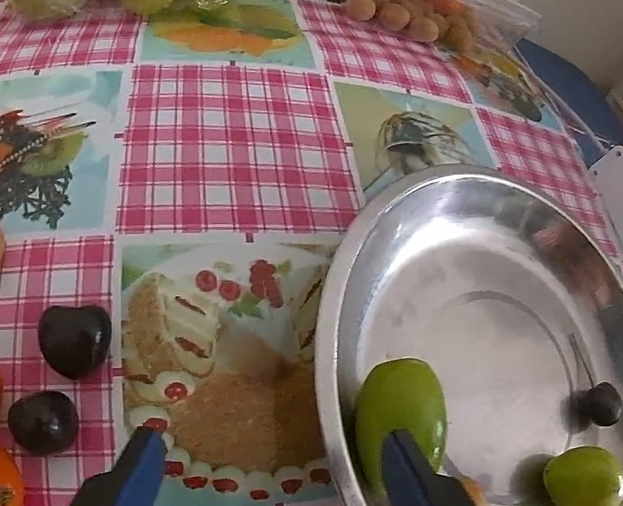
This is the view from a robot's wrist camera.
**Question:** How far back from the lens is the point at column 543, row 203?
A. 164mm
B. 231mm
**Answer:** B

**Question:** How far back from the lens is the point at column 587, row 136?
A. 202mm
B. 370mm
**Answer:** B

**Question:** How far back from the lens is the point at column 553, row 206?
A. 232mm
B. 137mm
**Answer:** A

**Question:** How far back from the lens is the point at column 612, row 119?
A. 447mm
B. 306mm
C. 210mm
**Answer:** A

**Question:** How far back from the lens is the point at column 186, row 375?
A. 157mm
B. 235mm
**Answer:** A

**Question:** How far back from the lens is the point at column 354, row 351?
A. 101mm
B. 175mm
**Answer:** B

